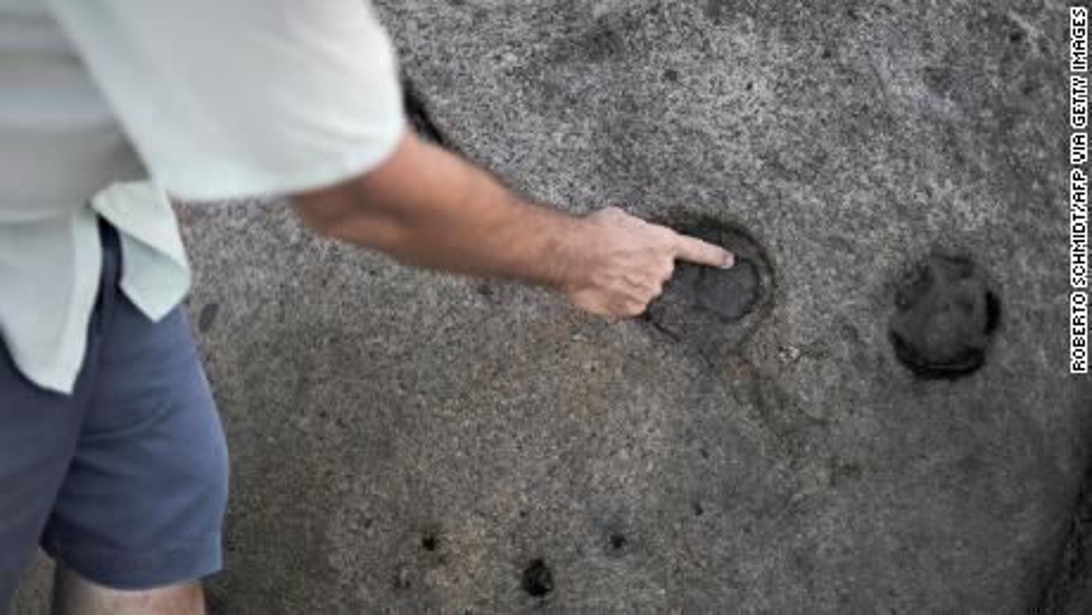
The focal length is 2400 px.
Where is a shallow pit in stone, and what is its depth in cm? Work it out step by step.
Location: (715, 290)
Endpoints: (687, 343), (746, 231)
Size in pixels = √((746 − 687)² + (343 − 231)²) = 127 px
True size ≈ 12.5 cm
Distance = focal length × true size ÷ size in pixels = 2400 × 12.5 ÷ 127 = 236.2 cm
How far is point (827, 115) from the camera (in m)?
2.33
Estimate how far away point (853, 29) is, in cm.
231.5
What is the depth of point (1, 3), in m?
1.64
